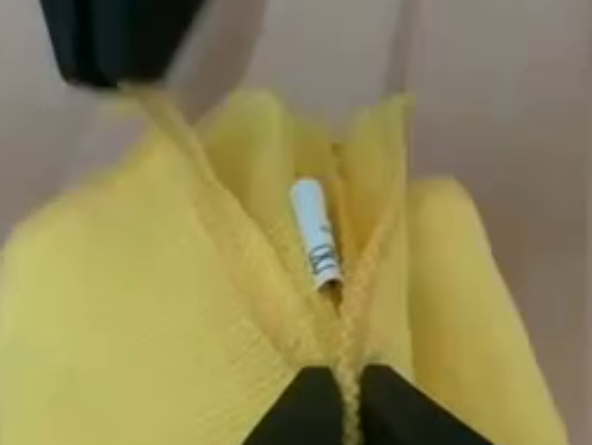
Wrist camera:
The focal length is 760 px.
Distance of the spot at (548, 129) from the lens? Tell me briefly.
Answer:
The spot at (548, 129) is at a depth of 19.0 cm.
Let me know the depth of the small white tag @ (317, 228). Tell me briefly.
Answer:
The small white tag @ (317, 228) sits 12.8 cm from the camera.
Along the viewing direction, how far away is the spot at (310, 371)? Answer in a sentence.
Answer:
From where the picture was taken, the spot at (310, 371) is about 10.4 cm away.
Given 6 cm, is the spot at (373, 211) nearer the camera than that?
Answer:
nope
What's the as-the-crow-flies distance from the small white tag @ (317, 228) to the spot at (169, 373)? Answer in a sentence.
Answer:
Taking depth into account, the small white tag @ (317, 228) and the spot at (169, 373) are 3.7 cm apart.
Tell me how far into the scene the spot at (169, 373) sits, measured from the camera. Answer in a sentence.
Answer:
In this image, the depth of the spot at (169, 373) is roughly 13.4 cm.
